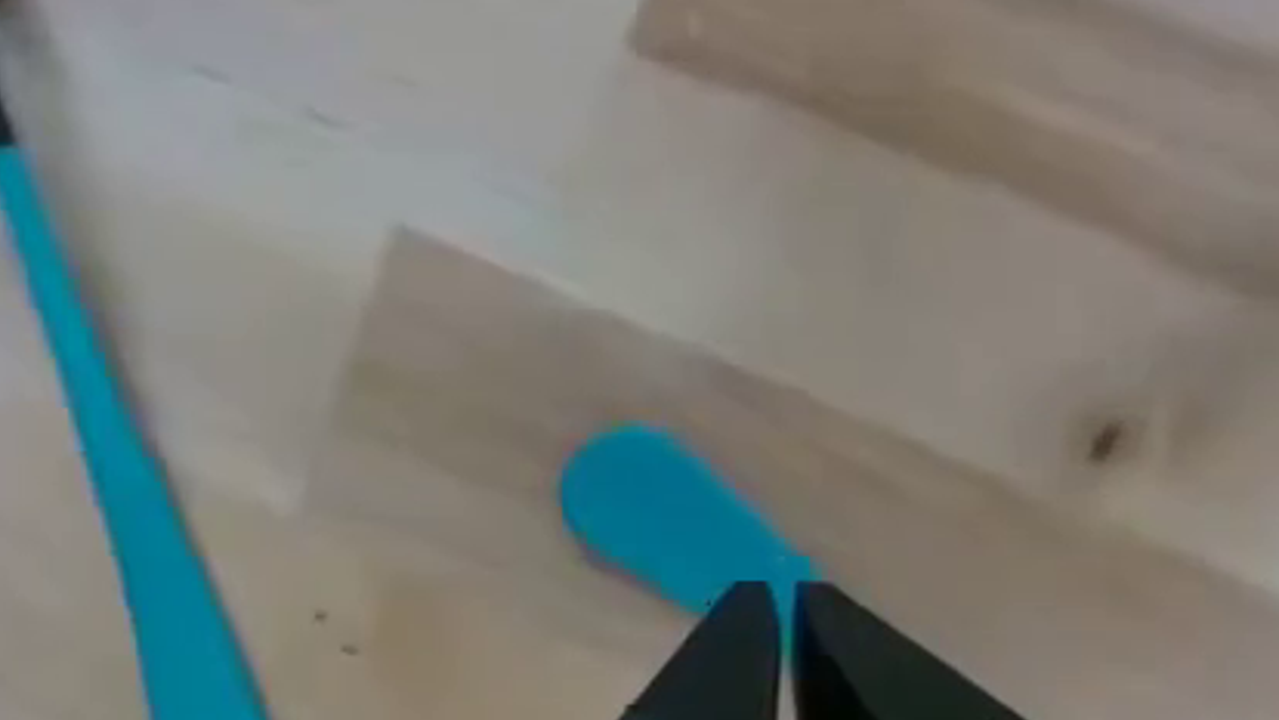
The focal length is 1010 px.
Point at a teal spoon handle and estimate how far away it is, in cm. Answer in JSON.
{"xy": [662, 511], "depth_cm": 13.2}
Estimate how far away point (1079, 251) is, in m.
0.12
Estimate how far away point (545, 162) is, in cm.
12.5
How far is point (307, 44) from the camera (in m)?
0.13
